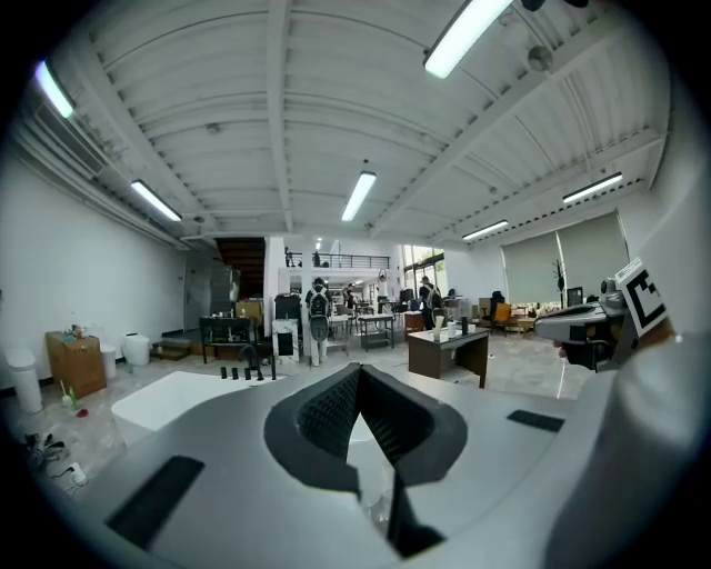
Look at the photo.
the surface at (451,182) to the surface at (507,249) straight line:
378 centimeters.
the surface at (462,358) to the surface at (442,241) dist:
392 centimeters.
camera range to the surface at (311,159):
178 centimeters.
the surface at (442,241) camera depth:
478 centimeters.
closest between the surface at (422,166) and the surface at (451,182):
The surface at (422,166).
